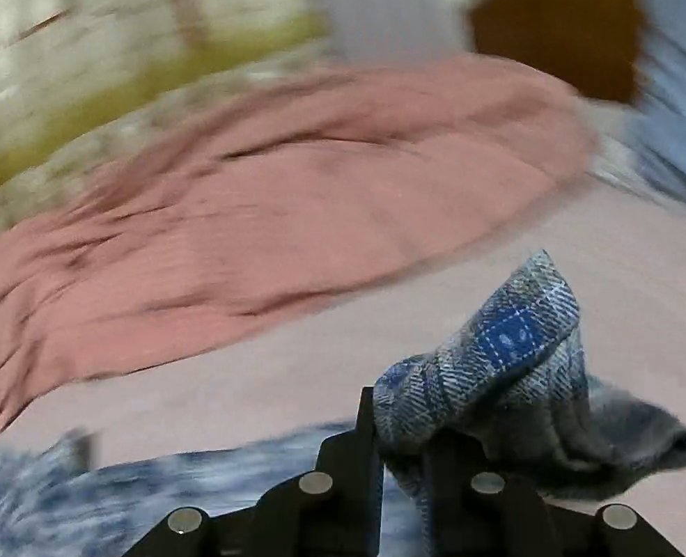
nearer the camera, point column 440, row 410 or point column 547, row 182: Point column 440, row 410
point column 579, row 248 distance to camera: 46.6cm
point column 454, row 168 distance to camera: 57.8cm
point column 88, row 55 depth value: 82.6cm
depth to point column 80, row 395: 53.9cm
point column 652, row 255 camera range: 40.3cm
